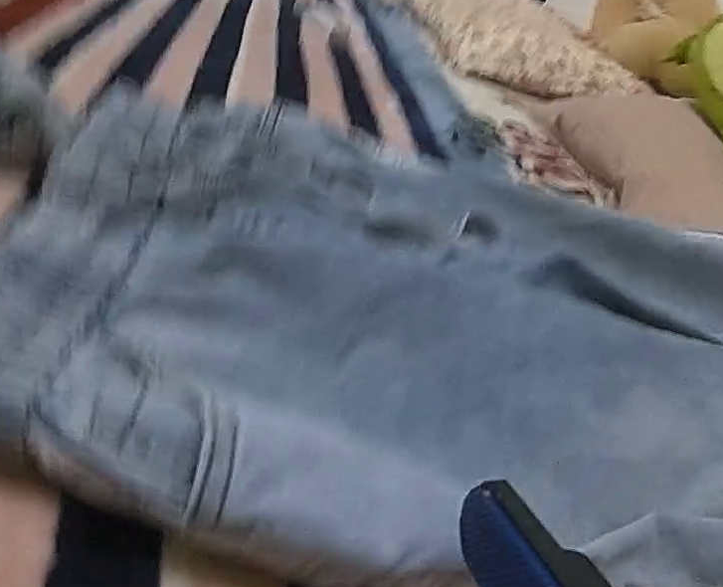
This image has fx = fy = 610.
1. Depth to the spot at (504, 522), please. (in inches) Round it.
4 inches
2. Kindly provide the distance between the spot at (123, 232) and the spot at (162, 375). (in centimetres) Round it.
8 centimetres
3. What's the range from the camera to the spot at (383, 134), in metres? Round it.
0.53 metres
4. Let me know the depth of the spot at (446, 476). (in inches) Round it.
9 inches
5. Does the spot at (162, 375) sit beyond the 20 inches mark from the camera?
no
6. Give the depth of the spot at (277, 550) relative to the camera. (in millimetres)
151 millimetres
